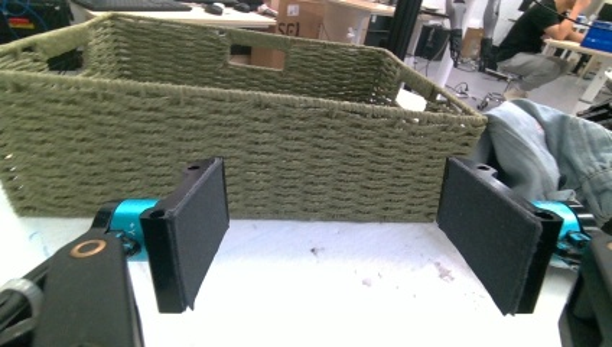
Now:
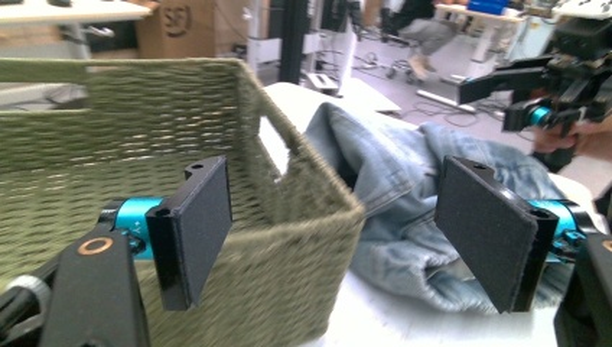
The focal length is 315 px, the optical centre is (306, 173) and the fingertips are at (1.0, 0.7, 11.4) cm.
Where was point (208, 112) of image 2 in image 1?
[354, 85]
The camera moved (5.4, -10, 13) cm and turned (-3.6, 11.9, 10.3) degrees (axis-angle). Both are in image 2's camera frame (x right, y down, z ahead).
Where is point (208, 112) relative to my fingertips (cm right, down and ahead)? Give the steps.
Same point in image 1: (354, 85)
Lens distortion: small
Without the rotation = (354, 85) rotated by (3.6, -11.9, -10.3) degrees = (270, 62)
Disparity in x = 270 - 208 = 62 px
Pixels from centre = 270 - 306 = -36 px
Depth = (focal length × move right - pixels from centre × move ahead) / disparity = (315 × 5.4 - (-36) × 13) / 62 = (1701 - (-468)) / 62 = 2169 / 62 = 35.0 cm
Right of the camera = (x - centre x) × depth / focal length = (208 - 306) × 35.0 / 315 = -10.9 cm
Down from the camera = (y - centre y) × depth / focal length = (112 - 173) × 35.0 / 315 = -6.8 cm
From the fingertips = (right, down, depth) - fingertips = (-10.9, -6.8, 35.0) - (1.0, 0.7, 11.4) = (-11.9, -7.5, 23.6) cm
If I closed now, would that point be between the fingertips? no
